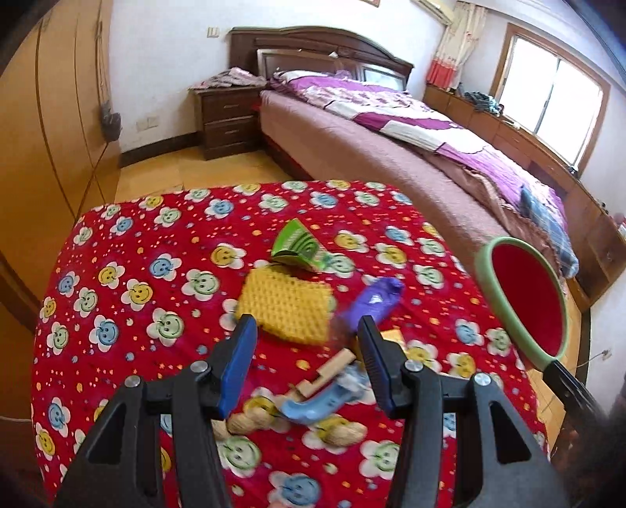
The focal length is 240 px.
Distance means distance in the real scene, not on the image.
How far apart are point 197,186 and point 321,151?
0.748 meters

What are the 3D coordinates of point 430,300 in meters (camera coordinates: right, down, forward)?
(0.136, 0.047, 0.244)

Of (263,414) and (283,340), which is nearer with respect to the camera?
(263,414)

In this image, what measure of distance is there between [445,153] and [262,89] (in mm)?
1259

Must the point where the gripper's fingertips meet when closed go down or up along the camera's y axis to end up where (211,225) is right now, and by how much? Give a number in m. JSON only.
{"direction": "up", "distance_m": 0.075}

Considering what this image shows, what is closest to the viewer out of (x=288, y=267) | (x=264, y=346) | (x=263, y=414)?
(x=263, y=414)

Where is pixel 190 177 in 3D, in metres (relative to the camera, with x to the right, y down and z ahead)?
(-0.747, -0.505, 1.316)

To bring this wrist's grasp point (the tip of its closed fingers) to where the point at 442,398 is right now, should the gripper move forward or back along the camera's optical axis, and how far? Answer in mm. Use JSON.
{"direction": "back", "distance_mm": 73}

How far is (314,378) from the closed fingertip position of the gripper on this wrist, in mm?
73

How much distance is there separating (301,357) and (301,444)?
0.244 ft

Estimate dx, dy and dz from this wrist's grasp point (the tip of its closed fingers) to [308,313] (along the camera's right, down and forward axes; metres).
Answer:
(-0.001, 0.013, 0.073)

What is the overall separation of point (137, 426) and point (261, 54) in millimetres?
1990

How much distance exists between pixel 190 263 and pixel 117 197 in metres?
1.451

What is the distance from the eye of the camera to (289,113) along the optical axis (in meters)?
1.143

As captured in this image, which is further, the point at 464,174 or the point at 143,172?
the point at 143,172

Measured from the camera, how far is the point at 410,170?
2.471ft

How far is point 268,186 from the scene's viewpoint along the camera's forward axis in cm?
34.4

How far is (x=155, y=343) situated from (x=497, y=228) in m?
0.851

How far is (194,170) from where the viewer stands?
1.373 m

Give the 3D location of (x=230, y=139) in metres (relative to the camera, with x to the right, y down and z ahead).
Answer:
(-0.548, -0.820, 1.445)

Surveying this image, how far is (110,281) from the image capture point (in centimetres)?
19.8

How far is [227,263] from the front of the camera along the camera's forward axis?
9.46 inches

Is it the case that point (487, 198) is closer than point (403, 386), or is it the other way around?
point (403, 386)

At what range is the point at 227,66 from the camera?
1.274 metres

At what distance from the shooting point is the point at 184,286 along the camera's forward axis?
214 millimetres

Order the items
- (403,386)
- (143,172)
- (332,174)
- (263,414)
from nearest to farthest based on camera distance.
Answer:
(403,386), (263,414), (332,174), (143,172)

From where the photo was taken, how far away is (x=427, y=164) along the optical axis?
0.813 meters
